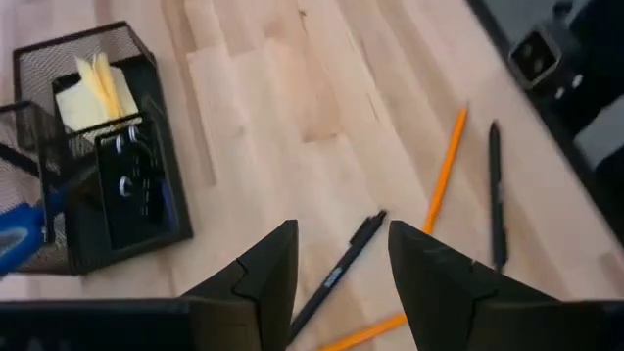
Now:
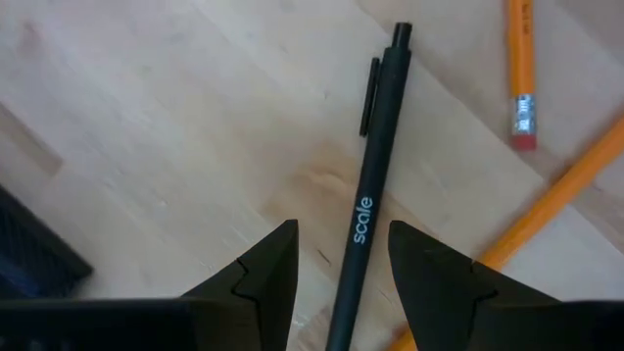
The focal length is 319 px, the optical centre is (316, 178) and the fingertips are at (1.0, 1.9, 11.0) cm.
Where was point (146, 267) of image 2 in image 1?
[222, 247]
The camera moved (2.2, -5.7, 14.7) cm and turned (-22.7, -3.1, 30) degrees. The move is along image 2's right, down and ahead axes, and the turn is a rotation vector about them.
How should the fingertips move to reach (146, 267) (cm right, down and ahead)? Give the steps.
Match in image 1: (222, 247)
Lens distortion: small
Corrected for the turn = (222, 247) rotated by (22.7, 3.1, -30) degrees = (256, 157)
Parallax in x = 256 − 146 = 110 px
Pixels from centre = 256 − 316 = -60 px
Depth = (focal length × move right − pixels from centre × move ahead) ÷ parallax = (319 × 2.2 − (-60) × 14.7) ÷ 110 = (701.8 − (-882)) ÷ 110 = 1583.8 ÷ 110 = 14.4 cm
Right of the camera ≈ -7.8 cm
Down from the camera ≈ 4.1 cm
From the fingertips = (right, down, depth) − fingertips = (-7.8, 4.1, 14.4) − (1.0, 1.9, 11.0) = (-8.8, 2.2, 3.4) cm
Between the fingers? no
